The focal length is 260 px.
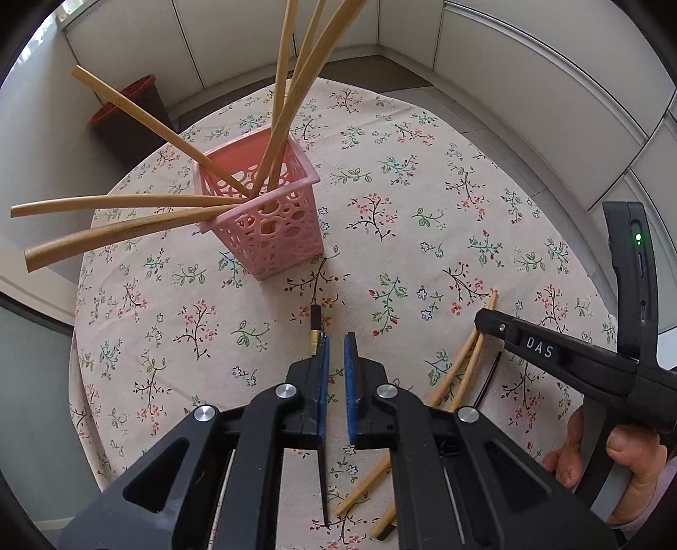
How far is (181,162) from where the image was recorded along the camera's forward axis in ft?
0.98

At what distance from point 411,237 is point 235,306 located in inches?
6.96

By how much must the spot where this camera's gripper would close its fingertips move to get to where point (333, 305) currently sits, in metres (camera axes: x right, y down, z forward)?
(-0.004, -0.010, 0.091)

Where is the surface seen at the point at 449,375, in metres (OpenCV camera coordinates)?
(0.092, 0.082, 0.191)

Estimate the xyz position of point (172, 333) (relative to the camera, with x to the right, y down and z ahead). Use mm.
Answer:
(-164, 56, 216)

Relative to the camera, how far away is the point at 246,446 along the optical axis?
0.179 feet

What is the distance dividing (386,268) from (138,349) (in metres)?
0.27

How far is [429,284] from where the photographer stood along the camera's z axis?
0.22 m

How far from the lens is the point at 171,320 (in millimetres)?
221

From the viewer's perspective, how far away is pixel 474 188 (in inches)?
10.44

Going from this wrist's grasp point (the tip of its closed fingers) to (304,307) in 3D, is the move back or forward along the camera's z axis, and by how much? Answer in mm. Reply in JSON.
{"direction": "forward", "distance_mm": 92}

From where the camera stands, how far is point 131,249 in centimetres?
25.7

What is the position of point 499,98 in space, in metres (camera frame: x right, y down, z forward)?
(0.505, -0.559, 0.552)

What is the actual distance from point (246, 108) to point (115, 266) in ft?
0.98

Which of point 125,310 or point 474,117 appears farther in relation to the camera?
point 474,117

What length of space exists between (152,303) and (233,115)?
0.29 meters

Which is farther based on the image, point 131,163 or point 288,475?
point 131,163

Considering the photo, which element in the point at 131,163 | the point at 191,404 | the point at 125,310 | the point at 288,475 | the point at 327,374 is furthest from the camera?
the point at 131,163

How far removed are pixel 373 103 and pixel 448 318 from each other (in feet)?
1.04

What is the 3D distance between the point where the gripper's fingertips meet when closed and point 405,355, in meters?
0.10

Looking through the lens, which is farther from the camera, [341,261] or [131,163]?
[131,163]

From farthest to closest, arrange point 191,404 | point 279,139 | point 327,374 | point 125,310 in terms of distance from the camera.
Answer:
point 125,310 > point 191,404 > point 279,139 > point 327,374

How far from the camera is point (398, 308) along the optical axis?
0.22m

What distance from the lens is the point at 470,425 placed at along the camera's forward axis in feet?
0.20

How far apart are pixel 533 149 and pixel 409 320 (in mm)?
759

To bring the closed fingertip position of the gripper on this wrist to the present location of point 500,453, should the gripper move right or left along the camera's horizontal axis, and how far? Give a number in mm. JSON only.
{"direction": "right", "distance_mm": 46}

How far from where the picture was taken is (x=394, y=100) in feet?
1.07
